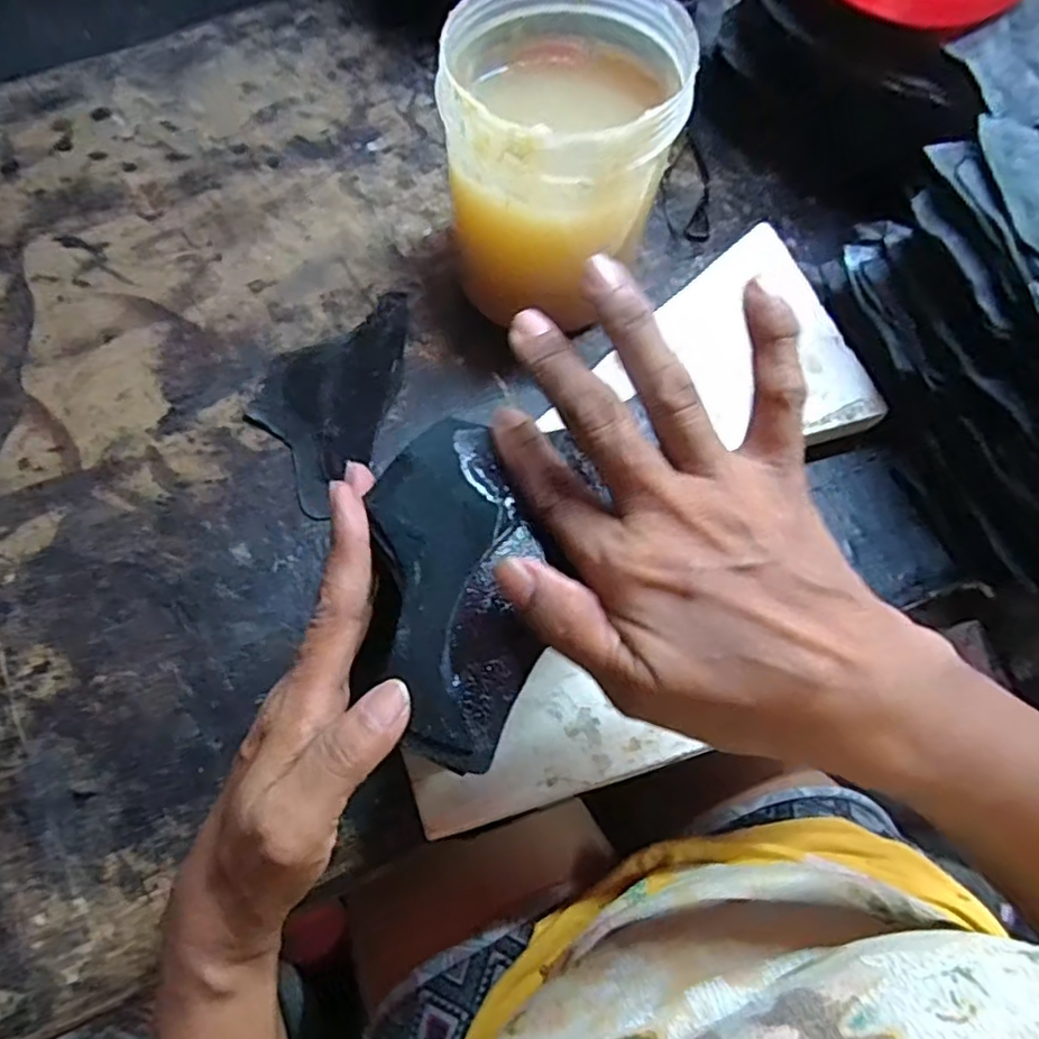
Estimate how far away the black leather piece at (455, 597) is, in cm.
24.9
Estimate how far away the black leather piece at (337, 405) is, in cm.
41.7
